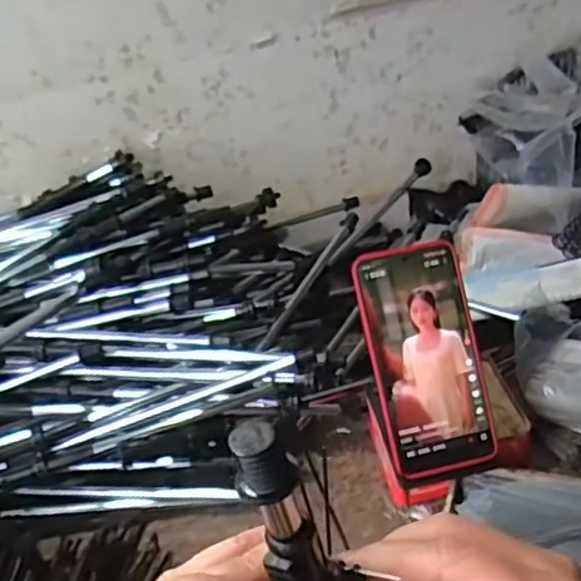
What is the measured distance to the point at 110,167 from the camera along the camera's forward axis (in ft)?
2.50

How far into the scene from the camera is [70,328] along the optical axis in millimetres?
633

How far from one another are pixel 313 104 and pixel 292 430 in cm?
38.0

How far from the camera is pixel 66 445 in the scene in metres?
0.56

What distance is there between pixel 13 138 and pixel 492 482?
1.872 feet

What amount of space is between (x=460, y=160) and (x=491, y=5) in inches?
6.97

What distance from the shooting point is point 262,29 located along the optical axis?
0.77 m

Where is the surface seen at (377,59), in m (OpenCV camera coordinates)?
(0.099, -0.244, 0.810)

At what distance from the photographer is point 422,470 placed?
0.49 metres

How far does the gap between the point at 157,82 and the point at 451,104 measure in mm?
325

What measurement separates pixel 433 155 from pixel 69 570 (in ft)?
2.02

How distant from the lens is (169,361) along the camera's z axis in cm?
61.2

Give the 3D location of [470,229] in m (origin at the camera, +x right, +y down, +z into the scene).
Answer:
(0.194, -0.063, 0.756)

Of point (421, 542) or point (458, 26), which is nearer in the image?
point (421, 542)

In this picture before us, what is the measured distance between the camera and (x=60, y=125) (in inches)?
30.46

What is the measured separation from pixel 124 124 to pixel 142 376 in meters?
0.31

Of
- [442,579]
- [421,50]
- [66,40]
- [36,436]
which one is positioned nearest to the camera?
[442,579]

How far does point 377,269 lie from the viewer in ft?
1.69

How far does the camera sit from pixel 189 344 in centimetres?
61.0

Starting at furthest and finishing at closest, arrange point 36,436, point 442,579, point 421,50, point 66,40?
point 421,50
point 66,40
point 36,436
point 442,579

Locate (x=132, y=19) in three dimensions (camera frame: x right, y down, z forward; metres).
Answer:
(-0.142, -0.246, 0.742)

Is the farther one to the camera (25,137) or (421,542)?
(25,137)
